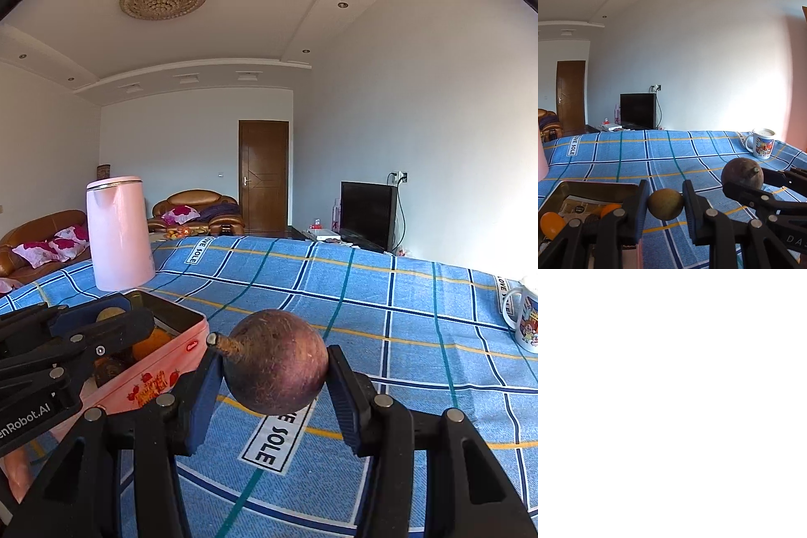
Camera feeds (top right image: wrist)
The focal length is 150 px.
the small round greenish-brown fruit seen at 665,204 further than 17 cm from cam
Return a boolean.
False

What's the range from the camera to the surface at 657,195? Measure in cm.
9.9

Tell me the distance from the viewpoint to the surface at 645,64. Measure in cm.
191.6

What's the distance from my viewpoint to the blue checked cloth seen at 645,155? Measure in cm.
42.1

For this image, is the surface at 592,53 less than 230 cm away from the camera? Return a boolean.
False

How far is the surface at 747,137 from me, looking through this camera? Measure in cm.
53.2

